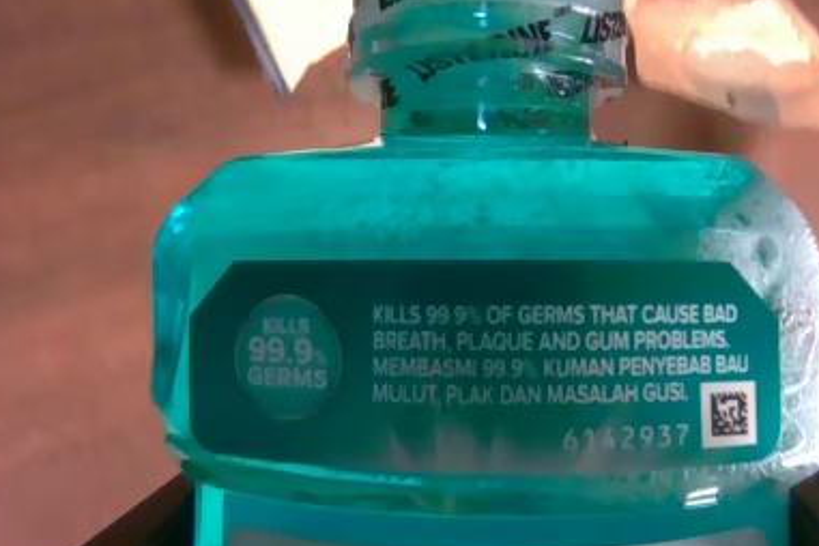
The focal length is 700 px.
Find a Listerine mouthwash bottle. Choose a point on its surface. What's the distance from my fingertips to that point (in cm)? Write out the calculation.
Where the fingertips would meet: at (484, 486), depth ≈ 9.5 cm
Listerine mouthwash bottle: at (497, 375), depth ≈ 6.4 cm
Ahead = object depth - fingertip depth = 6.4 - 9.5 = -3.1 cm
Right of the fingertips ≈ 0.2 cm
Down from the fingertips ≈ -2.1 cm
Straight-line distance = √(ahead² + right² + down²) = √((-3.1)² + 0.2² + (-2.1)²) = 3.7 cm
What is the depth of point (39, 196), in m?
0.237
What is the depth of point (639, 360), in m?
0.065
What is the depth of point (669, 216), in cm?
6.8
